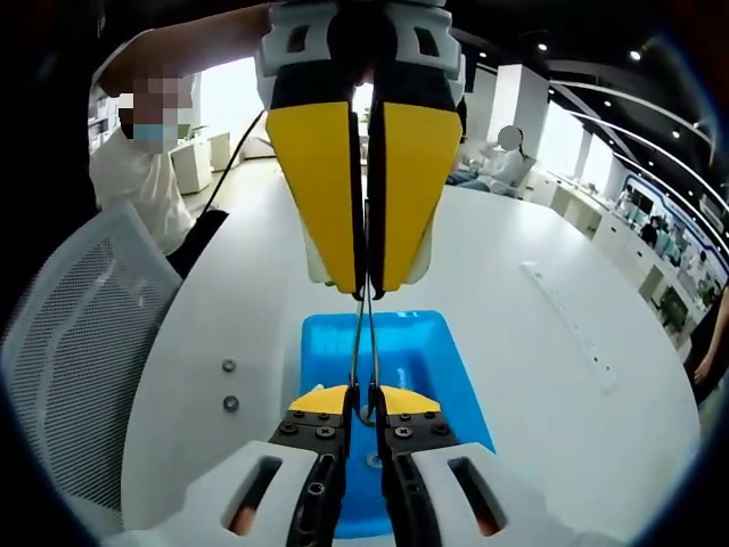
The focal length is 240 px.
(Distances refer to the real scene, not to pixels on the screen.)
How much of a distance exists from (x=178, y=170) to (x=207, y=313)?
10.773 ft

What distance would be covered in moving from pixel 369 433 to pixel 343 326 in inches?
3.65

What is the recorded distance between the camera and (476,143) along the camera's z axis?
10.293 ft

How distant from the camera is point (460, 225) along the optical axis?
49.6 centimetres

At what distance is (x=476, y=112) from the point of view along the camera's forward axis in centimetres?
299.9

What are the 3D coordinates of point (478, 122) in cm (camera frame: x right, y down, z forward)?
(187.0, -261.8, 310.4)

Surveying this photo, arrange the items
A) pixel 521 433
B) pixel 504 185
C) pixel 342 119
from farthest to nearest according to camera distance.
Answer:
1. pixel 504 185
2. pixel 521 433
3. pixel 342 119

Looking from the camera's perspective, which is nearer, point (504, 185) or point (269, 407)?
point (269, 407)

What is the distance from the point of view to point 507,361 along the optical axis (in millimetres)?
229

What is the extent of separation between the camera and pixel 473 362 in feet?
0.749

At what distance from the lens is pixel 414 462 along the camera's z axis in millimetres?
51

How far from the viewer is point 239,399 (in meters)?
0.173

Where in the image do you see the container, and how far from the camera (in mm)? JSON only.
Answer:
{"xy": [409, 353], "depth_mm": 226}

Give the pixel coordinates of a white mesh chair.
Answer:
[68, 342]

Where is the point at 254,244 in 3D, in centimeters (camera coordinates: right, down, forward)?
(-18.5, -5.6, 36.1)

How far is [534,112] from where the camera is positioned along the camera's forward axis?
8.257 ft

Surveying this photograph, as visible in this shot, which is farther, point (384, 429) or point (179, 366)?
point (179, 366)

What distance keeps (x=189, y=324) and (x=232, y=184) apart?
3209mm

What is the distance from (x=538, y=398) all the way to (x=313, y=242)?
27.9 centimetres
